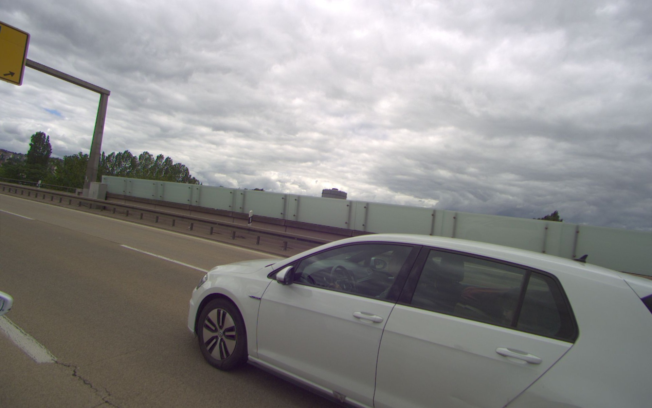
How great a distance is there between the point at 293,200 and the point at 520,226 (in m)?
7.80

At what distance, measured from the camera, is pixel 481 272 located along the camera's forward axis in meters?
2.22

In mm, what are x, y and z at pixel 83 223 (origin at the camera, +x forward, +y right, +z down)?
(12808, -9320, 385)

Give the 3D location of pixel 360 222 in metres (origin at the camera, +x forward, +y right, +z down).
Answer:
(11.78, 1.15, 0.33)

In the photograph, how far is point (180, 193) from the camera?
17.0 m

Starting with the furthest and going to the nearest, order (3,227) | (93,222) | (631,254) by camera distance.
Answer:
(93,222) → (3,227) → (631,254)

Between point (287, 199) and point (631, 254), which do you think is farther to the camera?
point (287, 199)

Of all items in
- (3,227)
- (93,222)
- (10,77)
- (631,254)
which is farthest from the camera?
(10,77)

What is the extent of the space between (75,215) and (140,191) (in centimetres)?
343

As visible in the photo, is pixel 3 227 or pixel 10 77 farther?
pixel 10 77

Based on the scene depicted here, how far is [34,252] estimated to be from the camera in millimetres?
6662

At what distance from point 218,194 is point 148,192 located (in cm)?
576

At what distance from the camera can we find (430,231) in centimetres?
1050

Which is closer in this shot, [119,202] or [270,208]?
[270,208]

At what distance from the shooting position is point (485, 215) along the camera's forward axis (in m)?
9.63

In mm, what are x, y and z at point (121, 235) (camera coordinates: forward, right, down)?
(10877, -6674, 696)

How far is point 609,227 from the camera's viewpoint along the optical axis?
822 centimetres

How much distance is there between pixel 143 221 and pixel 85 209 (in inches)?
227

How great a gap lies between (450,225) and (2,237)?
11546 mm

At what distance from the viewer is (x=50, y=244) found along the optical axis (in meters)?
7.79

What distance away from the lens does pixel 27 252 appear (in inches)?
261

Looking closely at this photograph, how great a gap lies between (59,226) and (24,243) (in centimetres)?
394

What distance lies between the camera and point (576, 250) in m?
8.59
